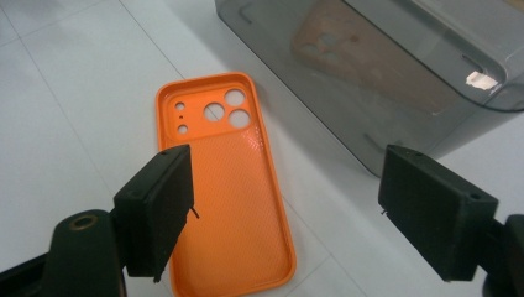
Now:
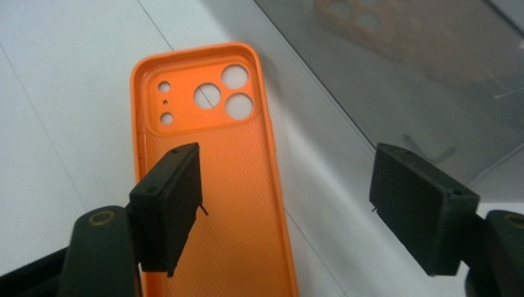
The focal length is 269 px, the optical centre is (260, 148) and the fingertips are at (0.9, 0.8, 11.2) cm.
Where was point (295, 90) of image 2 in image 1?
[282, 107]
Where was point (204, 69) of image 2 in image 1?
[211, 93]
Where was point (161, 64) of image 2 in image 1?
[178, 89]
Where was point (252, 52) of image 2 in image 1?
[248, 79]
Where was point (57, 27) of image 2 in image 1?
[92, 66]
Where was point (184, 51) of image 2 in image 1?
[196, 79]
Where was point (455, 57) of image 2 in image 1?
[397, 83]
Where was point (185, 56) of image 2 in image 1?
[197, 82]
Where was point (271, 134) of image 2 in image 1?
[266, 139]
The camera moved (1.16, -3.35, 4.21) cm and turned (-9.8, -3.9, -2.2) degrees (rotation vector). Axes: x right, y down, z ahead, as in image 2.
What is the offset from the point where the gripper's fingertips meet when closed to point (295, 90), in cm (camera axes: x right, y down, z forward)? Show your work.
Match in image 1: (282, 107)
Lens distortion: small
Corrected for the turn = (282, 107) rotated by (9.8, 3.9, 2.2) degrees = (304, 59)
Parallax in y = 59 - 90 = -31 px
Pixels from centre = 59 - 148 = -89 px
Depth = (focal length * move down - pixels from centre * move ahead) / parallax = (269 * (-3.35) - (-89) * 4.21) / (-31) = (-901.15 - (-374.69)) / (-31) = -526.46 / (-31) = 17.0 cm
Right of the camera = (x - centre x) * depth / focal length = (295 - 260) * 17.0 / 269 = 2.2 cm
Down from the camera = (y - centre y) * depth / focal length = (90 - 148) * 17.0 / 269 = -3.7 cm
Offset = (right, down, depth) - fingertips = (2.2, -3.7, 17.0) - (0.9, 0.8, 11.2) = (1.3, -4.5, 5.8) cm
Would closing now pinch that exact spot? no
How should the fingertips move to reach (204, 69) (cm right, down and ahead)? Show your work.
Match in image 1: (211, 93)
Lens distortion: small
Corrected for the turn = (211, 93) rotated by (9.8, 3.9, 2.2) degrees = (231, 42)
Parallax in x = 231 - 204 = 27 px
Pixels from centre = 231 - 260 = -29 px
Depth = (focal length * move right - pixels from centre * move ahead) / parallax = (269 * 1.16 - (-29) * 4.21) / 27 = (312.04 - (-122.09)) / 27 = 434.13 / 27 = 16.1 cm
Right of the camera = (x - centre x) * depth / focal length = (204 - 260) * 16.1 / 269 = -3.4 cm
Down from the camera = (y - centre y) * depth / focal length = (69 - 148) * 16.1 / 269 = -4.7 cm
Offset = (right, down, depth) - fingertips = (-3.4, -4.7, 16.1) - (0.9, 0.8, 11.2) = (-4.3, -5.5, 4.9) cm
Would closing now pinch that exact spot? no
